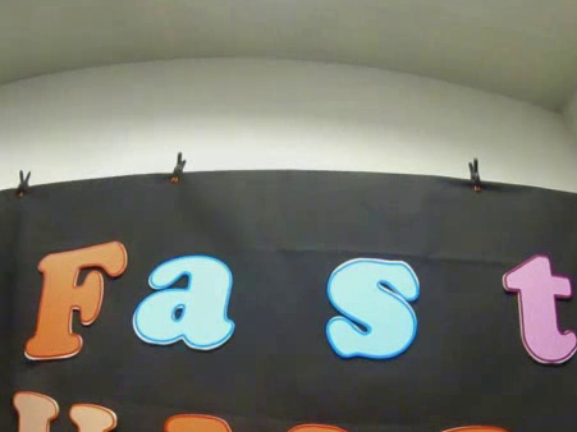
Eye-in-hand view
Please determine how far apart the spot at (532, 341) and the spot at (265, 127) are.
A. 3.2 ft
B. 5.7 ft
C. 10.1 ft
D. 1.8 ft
B.

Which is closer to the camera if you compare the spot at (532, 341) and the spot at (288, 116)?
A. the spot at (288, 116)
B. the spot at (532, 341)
B.

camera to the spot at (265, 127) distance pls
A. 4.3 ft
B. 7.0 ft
B.

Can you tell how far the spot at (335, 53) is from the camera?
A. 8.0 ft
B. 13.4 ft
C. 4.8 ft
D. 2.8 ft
A.

